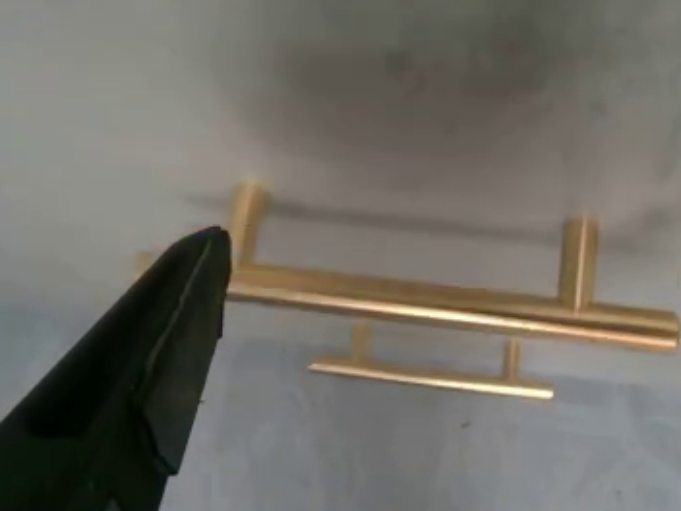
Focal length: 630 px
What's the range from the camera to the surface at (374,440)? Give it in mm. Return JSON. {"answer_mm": 549}
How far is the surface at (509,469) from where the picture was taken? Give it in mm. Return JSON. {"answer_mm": 515}
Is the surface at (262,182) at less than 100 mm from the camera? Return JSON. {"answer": false}
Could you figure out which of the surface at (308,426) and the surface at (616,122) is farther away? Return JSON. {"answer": "surface at (308,426)"}
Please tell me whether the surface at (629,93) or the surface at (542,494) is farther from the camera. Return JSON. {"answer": "surface at (542,494)"}
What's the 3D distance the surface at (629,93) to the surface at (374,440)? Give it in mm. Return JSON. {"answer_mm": 471}
